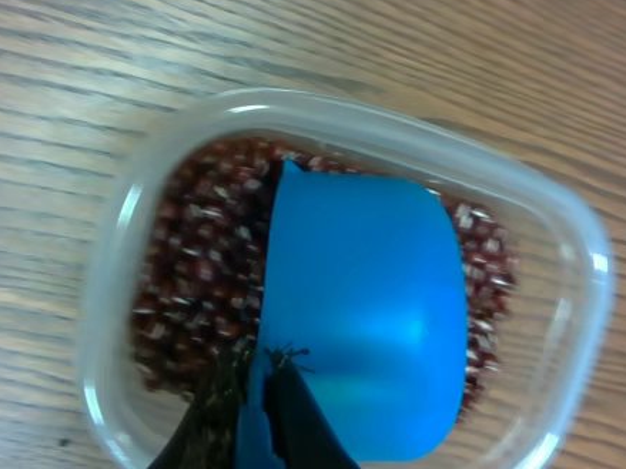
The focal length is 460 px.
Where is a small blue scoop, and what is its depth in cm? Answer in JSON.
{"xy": [362, 292], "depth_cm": 10.5}
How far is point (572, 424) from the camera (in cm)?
25.4
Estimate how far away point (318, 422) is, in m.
0.064
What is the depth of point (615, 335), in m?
0.251
